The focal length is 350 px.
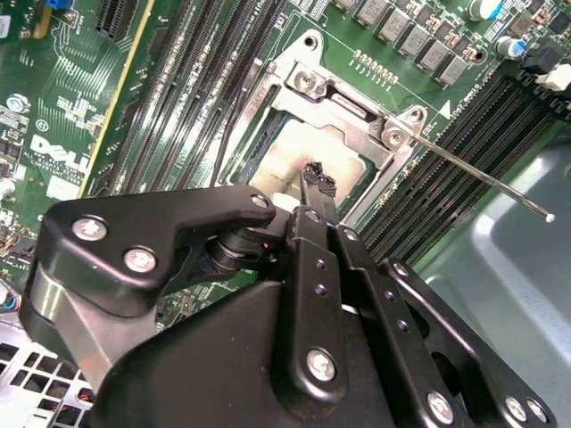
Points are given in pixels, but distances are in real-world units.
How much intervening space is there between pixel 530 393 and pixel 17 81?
8.07 inches

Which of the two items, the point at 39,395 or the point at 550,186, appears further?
the point at 39,395

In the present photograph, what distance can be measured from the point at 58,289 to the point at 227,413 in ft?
0.132

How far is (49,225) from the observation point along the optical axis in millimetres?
66

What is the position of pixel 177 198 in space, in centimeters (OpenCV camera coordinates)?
(-2.8, -0.4, 9.4)

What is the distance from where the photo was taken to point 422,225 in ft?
0.594

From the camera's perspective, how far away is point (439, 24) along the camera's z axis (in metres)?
0.136

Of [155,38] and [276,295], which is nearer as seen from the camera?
[276,295]

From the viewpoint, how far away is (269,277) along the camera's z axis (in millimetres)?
111

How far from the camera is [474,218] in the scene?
18.3cm

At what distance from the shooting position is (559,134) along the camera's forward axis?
0.159 meters

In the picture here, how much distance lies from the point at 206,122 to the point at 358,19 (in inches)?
2.88

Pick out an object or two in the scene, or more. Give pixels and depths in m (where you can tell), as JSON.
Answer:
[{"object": "thin metal locking lever", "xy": [473, 174]}, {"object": "cpu cover", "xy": [344, 106], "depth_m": 0.146}]

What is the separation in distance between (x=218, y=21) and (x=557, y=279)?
0.166 meters

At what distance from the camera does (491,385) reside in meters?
0.084

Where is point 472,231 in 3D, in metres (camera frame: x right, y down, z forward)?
(0.098, 0.010, 0.182)

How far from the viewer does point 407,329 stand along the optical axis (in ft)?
0.277

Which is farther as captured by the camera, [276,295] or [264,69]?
[264,69]
